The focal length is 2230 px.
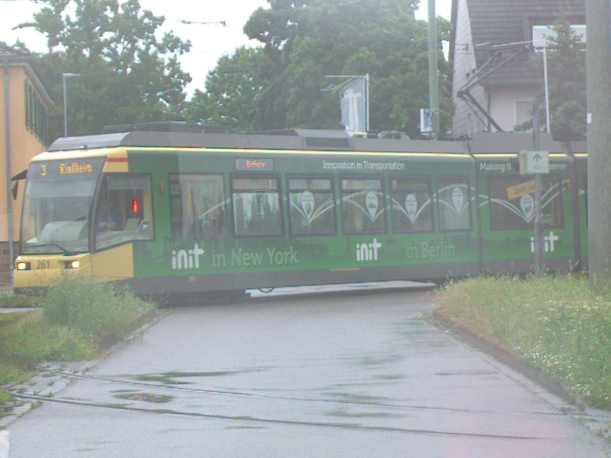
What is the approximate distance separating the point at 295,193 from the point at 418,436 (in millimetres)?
29282

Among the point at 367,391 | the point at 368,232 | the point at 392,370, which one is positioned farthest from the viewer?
the point at 368,232

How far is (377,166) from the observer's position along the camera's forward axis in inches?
1834

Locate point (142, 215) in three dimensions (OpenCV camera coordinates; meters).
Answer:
(-3.05, -0.25, 42.04)

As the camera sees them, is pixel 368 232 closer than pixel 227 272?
No

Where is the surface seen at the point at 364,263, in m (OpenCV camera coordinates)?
(1.23, 0.70, 46.02)

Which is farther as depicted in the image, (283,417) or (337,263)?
(337,263)

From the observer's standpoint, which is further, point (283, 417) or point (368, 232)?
point (368, 232)

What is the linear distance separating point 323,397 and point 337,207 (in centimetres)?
2674

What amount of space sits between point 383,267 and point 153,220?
6.82 meters

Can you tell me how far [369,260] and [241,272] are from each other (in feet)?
13.4

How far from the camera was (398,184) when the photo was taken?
155 feet

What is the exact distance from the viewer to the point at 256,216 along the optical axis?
43377 millimetres

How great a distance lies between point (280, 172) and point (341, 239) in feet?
7.63

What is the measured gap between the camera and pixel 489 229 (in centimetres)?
4969

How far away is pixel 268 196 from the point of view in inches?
1715

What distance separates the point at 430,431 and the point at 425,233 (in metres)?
32.3

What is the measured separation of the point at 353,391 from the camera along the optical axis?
19.4 m

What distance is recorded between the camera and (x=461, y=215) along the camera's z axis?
48915mm

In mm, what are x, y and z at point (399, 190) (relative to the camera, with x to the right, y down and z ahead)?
(1997, -795, 47202)

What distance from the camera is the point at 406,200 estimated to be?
47.4 m

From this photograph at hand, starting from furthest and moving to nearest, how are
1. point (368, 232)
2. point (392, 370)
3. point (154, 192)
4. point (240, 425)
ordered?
point (368, 232) → point (154, 192) → point (392, 370) → point (240, 425)

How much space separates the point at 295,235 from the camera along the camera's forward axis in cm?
4427
